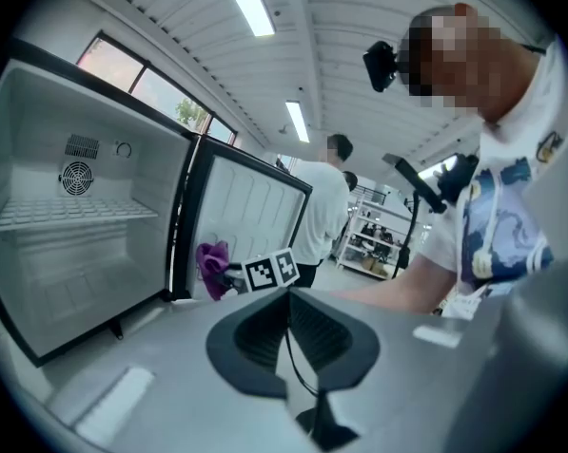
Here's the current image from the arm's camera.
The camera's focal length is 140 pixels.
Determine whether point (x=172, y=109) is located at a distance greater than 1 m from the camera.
yes
